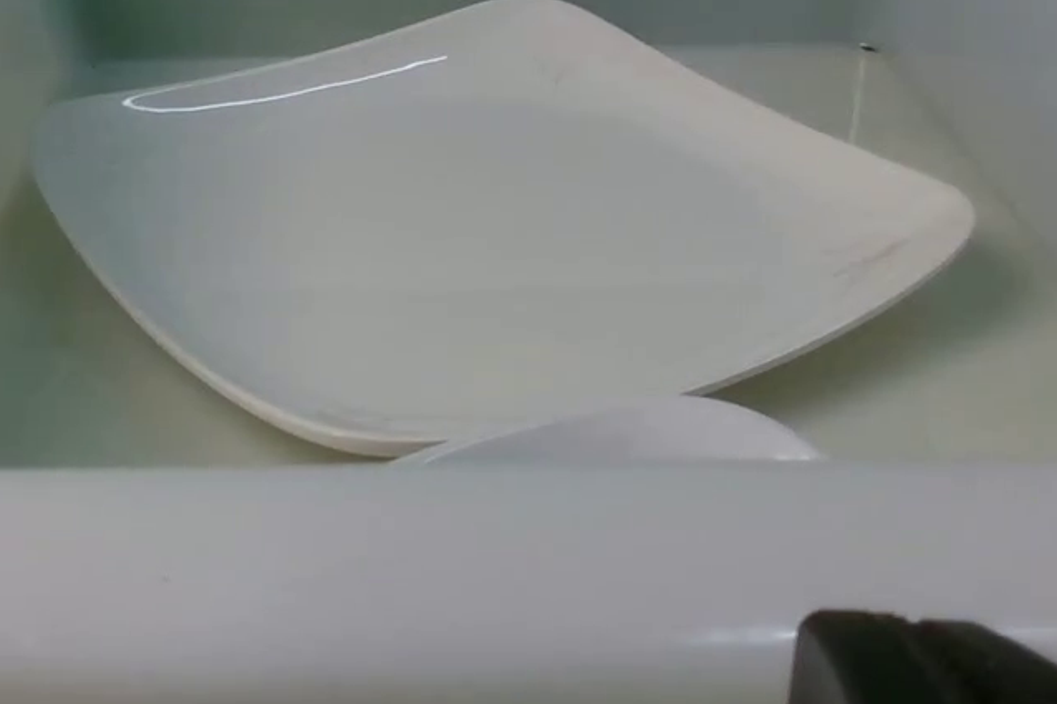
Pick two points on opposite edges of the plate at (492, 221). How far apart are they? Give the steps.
Real span ≈ 24.0 cm
Opposite edges: (116, 298), (843, 143)
Span in pixels = √((843 - 116)² + (298 - 143)²) = 743 px
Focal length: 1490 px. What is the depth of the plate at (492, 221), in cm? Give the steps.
Distance = focal length × real span / span in pixels = 1490 × 24.0 / 743 = 48.1 cm
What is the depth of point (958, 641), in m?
0.11
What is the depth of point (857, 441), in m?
0.39
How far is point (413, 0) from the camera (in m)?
0.61
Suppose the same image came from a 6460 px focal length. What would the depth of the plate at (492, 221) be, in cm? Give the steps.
Distance = focal length × real span / span in pixels = 6460 × 24.0 / 743 = 208.7 cm
